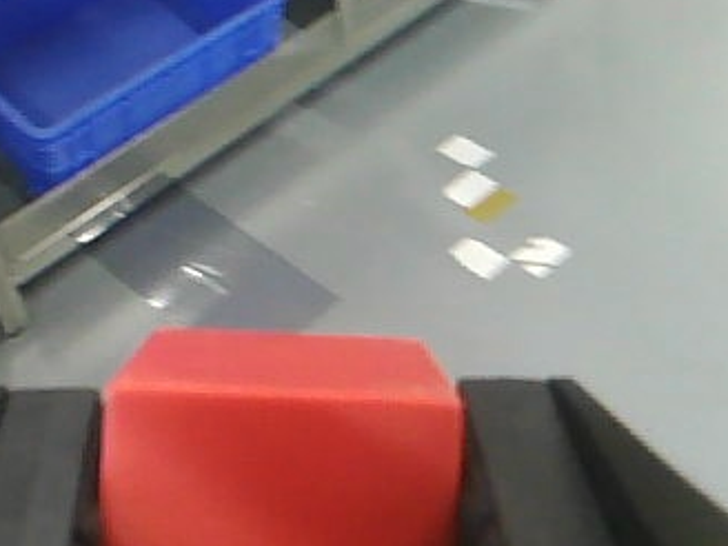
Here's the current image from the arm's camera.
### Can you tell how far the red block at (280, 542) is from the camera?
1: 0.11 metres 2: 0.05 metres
1: 0.11 metres

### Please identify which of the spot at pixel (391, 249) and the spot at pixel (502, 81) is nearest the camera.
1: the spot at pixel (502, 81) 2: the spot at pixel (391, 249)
2: the spot at pixel (391, 249)

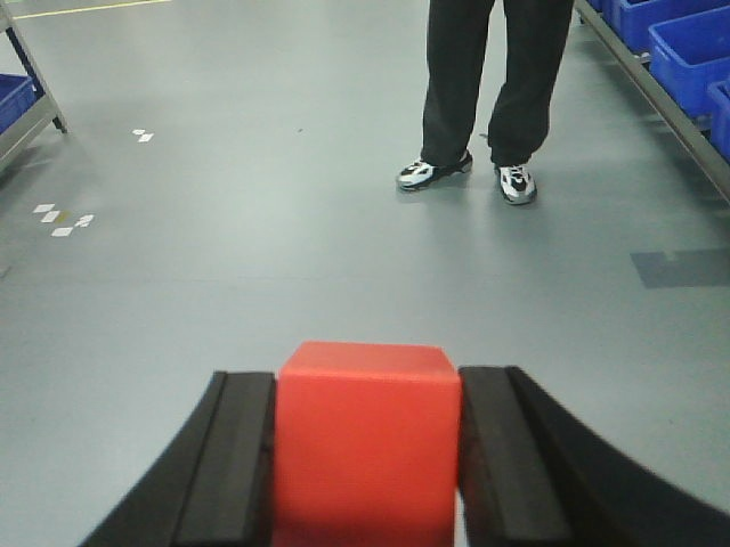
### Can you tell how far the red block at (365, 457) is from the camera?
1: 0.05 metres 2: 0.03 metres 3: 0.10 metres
3: 0.10 metres

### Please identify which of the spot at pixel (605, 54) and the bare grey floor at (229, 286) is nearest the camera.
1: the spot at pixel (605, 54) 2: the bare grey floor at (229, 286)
2: the bare grey floor at (229, 286)

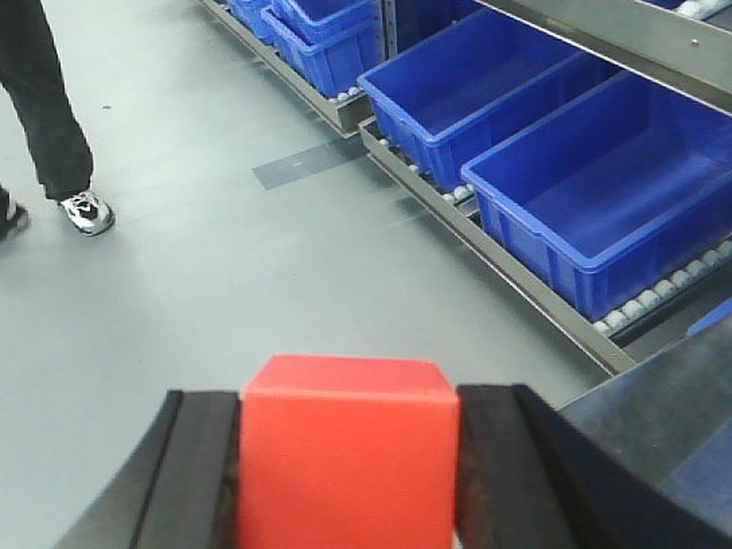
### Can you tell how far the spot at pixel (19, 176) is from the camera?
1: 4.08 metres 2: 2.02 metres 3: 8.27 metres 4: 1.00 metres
2: 2.02 metres

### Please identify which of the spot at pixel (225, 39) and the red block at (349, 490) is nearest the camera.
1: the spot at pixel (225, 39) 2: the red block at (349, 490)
2: the red block at (349, 490)

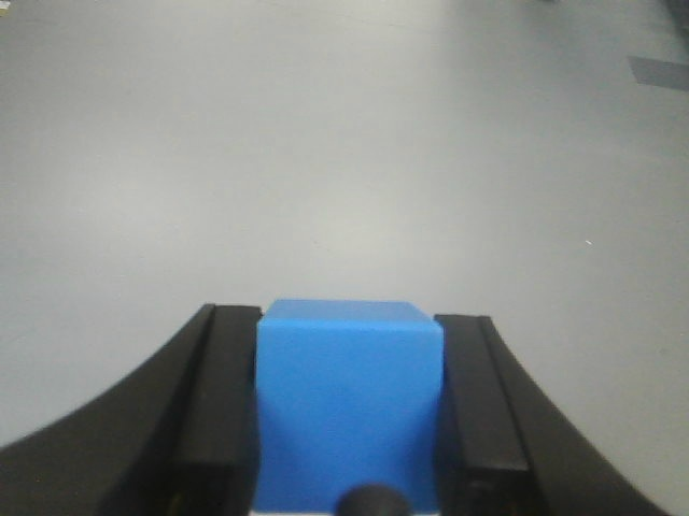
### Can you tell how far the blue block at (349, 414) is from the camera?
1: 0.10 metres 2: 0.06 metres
1: 0.10 metres

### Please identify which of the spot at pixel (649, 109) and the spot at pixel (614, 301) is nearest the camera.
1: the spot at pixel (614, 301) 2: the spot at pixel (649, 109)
1: the spot at pixel (614, 301)

